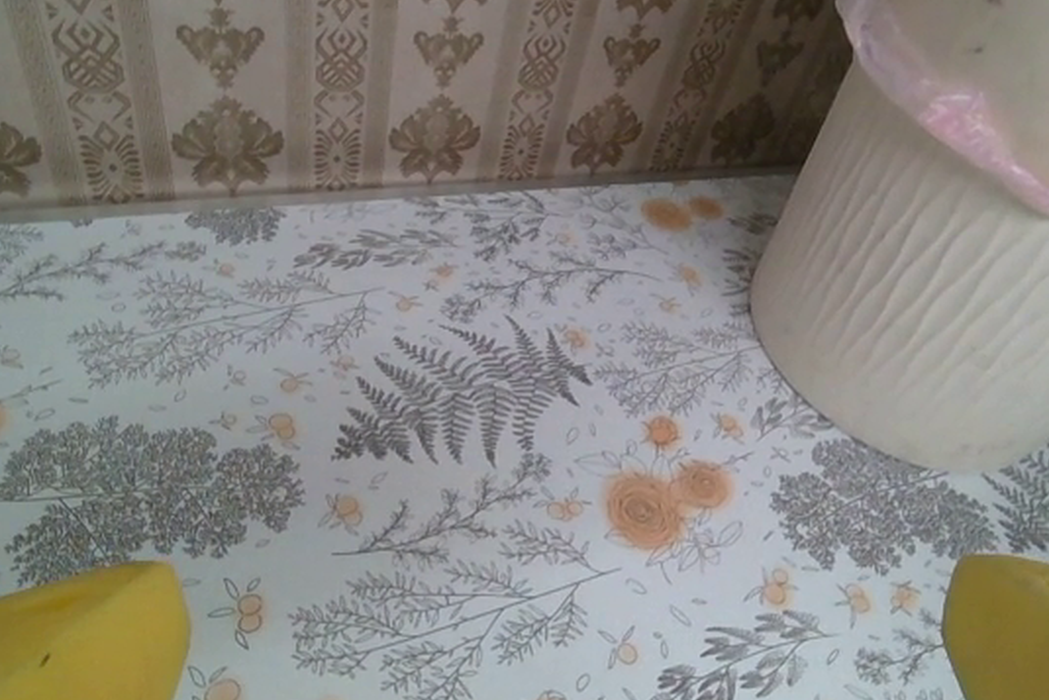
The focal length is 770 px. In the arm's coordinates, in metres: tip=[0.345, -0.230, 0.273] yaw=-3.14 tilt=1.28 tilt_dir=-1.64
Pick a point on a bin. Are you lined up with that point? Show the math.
Bin: at (936, 295)
Spot straight below the gripper: below the image
Gap right in the image ≈ 0.231 m
Gap up in the image ≈ 0.251 m
Image right, in the arm's axes = (cos(yaw), sin(yaw)) = (cos(-3.14), sin(-3.14)) = (-1.000, -0.002)
Image up, in the arm's axes = (-sin(yaw), cos(yaw)) = (0.002, -1.000)
Move = gap right × image right + gap up × image up = 0.231 × (-1.000, -0.002) + 0.251 × (0.002, -1.000) = (-0.230, -0.251) m
Goal = tip + move = (0.345, -0.230) + (-0.230, -0.251) = (0.115, -0.481) m
Length of the move = √((-0.230)² + (-0.251)²) = 0.340 m
Lined up (within 0.02 m)? 0.340 ≥ 0.02, so no
